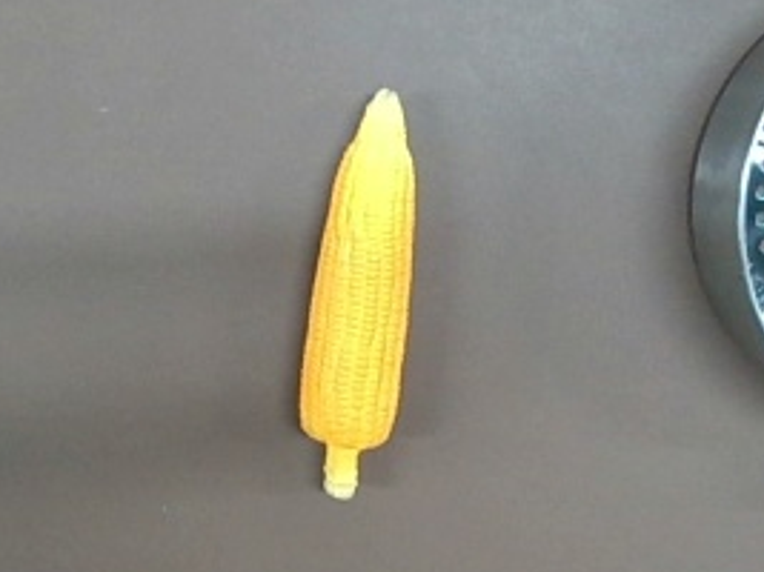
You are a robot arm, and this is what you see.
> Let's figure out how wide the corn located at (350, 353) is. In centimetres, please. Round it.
5 cm
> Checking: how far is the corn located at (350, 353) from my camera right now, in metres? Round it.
0.56 m
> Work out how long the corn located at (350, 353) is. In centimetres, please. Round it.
22 cm
